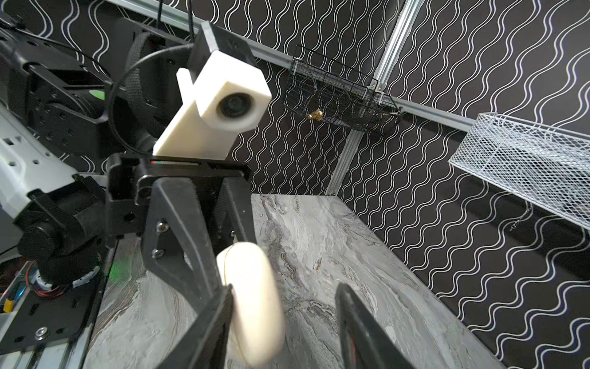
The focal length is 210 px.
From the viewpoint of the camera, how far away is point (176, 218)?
113mm

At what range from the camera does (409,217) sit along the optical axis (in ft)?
2.154

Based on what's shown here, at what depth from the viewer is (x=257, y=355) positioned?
89 mm

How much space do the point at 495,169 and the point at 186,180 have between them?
1.731ft

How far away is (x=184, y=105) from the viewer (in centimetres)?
11.6

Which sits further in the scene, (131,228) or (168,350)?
(168,350)

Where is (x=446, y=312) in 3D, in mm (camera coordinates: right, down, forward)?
(400, 308, 506)

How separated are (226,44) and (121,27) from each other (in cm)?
12.1

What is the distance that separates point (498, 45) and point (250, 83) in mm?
714

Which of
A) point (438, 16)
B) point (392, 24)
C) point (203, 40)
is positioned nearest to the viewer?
point (203, 40)

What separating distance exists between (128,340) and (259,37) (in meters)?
0.623

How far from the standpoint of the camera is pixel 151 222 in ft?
0.414

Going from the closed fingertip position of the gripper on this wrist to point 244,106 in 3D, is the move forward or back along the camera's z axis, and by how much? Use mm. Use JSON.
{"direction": "forward", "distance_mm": 20}

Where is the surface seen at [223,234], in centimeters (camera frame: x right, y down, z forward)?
(-4.7, 4.0, 15.9)

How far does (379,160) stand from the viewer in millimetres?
764

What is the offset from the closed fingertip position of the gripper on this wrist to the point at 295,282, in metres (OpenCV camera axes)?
(0.025, 0.158, 0.351)

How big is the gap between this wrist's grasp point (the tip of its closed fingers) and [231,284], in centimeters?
2.5

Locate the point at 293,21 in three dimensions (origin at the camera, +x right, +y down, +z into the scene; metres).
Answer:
(0.025, -0.395, 0.549)

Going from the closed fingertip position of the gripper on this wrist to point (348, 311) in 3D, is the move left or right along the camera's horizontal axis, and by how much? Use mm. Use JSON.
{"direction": "right", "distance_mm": 26}

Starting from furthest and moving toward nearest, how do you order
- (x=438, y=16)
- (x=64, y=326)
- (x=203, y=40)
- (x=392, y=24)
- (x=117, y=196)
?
(x=392, y=24) → (x=438, y=16) → (x=64, y=326) → (x=117, y=196) → (x=203, y=40)

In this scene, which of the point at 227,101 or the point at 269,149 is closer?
the point at 227,101

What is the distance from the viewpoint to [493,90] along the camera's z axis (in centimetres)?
50.4

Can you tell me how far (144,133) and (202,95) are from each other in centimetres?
11.9

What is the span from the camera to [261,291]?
10.0 centimetres

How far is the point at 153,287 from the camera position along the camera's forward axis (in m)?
0.348

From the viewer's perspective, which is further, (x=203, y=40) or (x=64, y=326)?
(x=64, y=326)

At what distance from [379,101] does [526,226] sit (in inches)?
19.32
